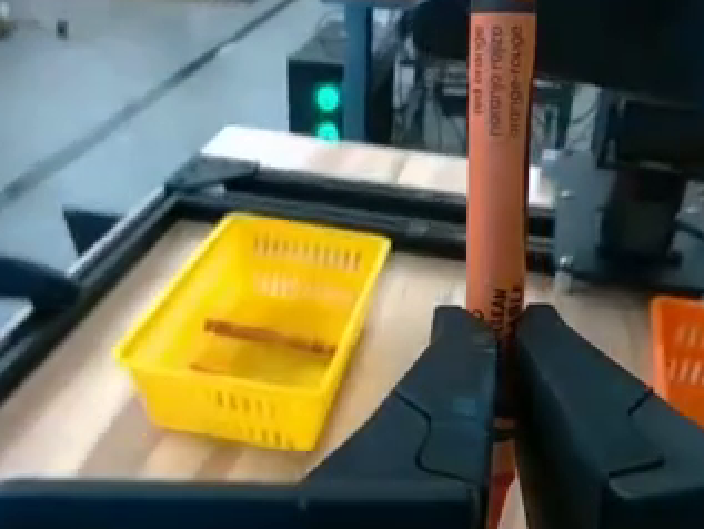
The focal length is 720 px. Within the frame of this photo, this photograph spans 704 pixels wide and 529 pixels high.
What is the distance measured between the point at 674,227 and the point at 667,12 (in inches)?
14.47

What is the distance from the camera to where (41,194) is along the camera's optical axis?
7.984 ft

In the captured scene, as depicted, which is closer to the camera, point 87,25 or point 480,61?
point 480,61

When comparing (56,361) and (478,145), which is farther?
(56,361)

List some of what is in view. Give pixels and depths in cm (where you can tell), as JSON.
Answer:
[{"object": "yellow tray", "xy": [176, 356]}, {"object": "wooden tabletop", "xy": [76, 394], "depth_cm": 43.8}, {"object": "upright orange crayon", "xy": [496, 123], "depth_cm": 8.8}]

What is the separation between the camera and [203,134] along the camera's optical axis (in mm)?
2838

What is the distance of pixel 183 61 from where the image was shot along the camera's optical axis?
353.4cm

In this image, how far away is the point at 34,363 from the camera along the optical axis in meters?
0.455

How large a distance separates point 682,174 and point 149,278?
15.17 inches

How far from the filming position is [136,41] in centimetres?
376.7

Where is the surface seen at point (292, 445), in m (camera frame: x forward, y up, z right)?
(0.394, -0.095, -0.030)

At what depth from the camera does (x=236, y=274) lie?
0.500 m

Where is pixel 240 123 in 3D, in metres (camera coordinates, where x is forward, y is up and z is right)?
(2.921, 0.570, -0.437)

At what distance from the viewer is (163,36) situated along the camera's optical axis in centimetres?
385.1

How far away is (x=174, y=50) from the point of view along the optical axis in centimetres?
365.4

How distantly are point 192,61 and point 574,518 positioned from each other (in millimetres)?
3697

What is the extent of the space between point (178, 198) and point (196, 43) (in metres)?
3.416

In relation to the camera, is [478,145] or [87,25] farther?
[87,25]
